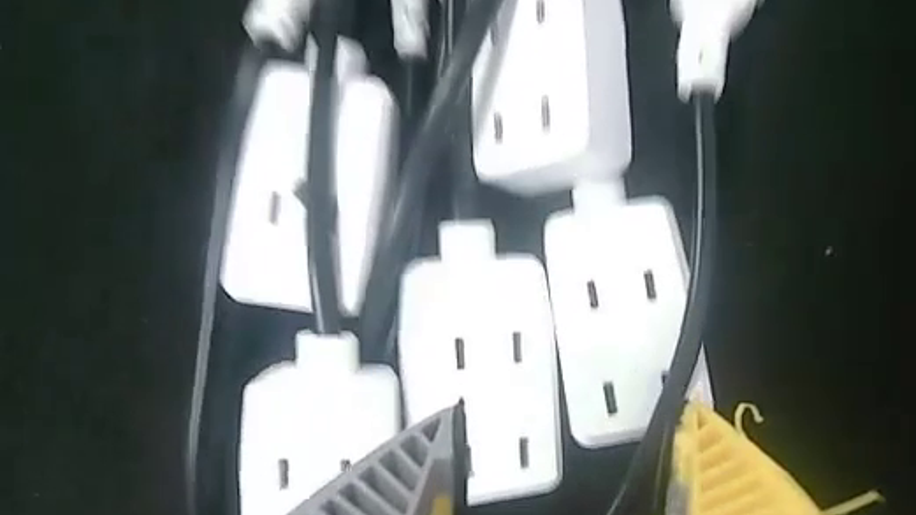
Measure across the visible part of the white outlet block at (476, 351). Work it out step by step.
Physical size ≈ 5.7 cm
Edge pixels: (464, 221), (491, 500)
Apparent size = sqrt((491 - 464)^2 + (500 - 221)^2) = 280 px
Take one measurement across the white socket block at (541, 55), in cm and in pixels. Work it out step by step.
Physical size ≈ 3.1 cm
Edge pixels: (480, 55), (625, 55)
Apparent size = 625 - 480 = 145 px
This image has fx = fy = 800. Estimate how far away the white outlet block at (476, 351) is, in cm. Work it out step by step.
Distance = focal length * physical size / apparent size = 800 * 5.7 / 280 = 16.3 cm
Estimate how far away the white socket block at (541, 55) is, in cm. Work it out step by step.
Distance = focal length * physical size / apparent size = 800 * 3.1 / 145 = 17.1 cm
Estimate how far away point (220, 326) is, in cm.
17.8
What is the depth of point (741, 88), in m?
0.182
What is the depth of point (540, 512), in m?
0.179
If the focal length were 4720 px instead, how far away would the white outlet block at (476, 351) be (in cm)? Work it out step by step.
Distance = focal length * physical size / apparent size = 4720 * 5.7 / 280 = 96.1 cm
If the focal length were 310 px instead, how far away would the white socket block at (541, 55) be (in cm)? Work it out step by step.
Distance = focal length * physical size / apparent size = 310 * 3.1 / 145 = 6.6 cm
